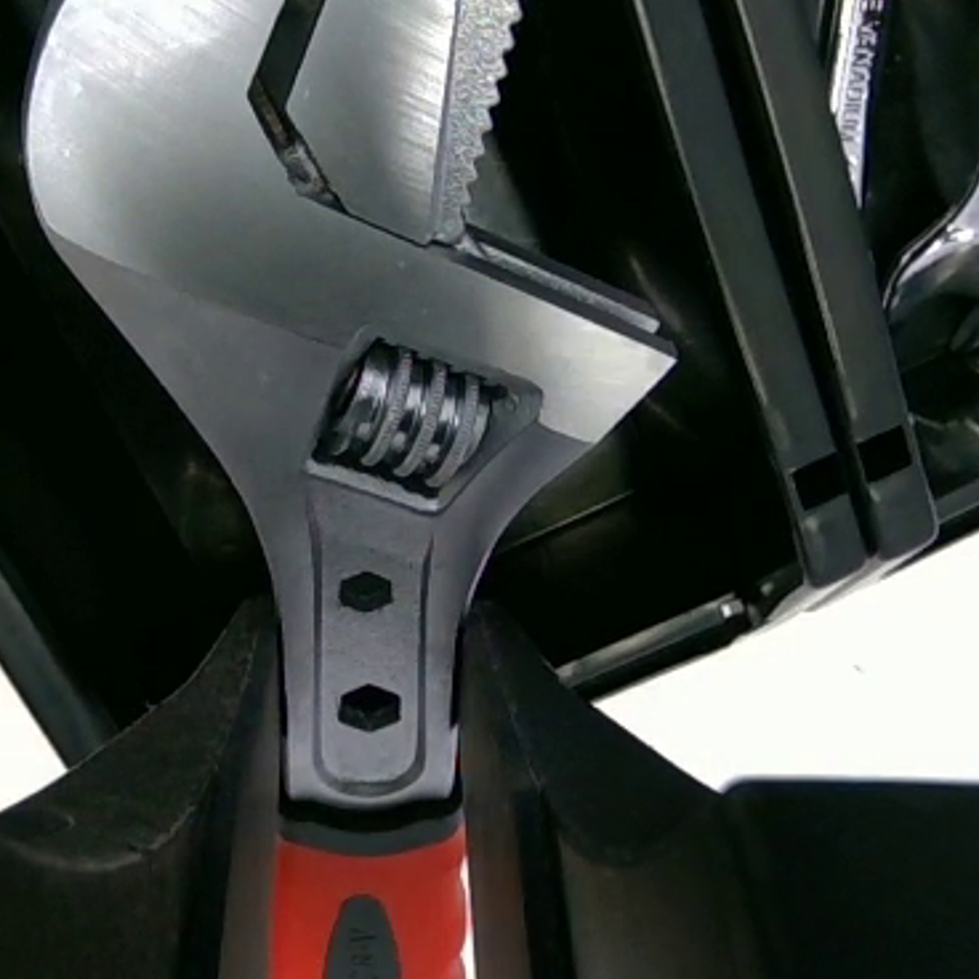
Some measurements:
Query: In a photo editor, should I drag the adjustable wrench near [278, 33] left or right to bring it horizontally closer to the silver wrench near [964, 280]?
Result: Right
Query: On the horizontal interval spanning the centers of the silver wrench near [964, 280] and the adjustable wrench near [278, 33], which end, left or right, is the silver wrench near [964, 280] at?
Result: Right
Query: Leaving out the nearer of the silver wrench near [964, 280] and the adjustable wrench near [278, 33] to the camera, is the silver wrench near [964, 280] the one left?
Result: Yes
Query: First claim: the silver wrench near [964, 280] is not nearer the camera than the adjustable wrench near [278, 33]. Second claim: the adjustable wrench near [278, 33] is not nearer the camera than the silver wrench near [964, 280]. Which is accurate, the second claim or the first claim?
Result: The first claim
